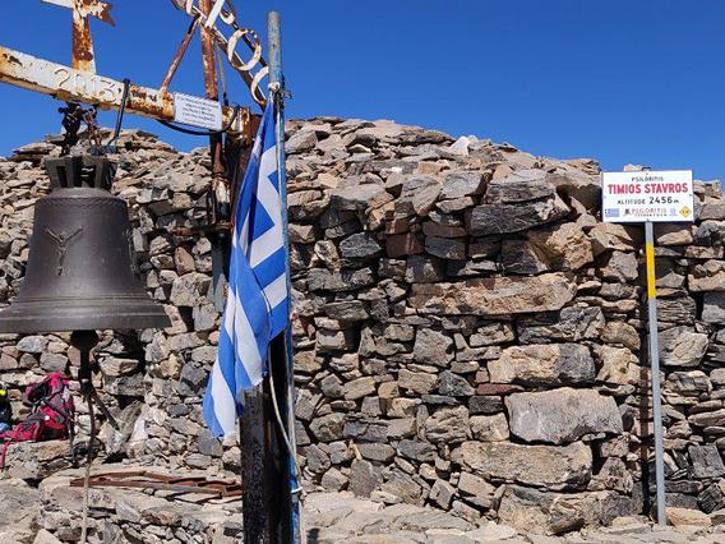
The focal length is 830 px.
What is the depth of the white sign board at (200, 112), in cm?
402.0
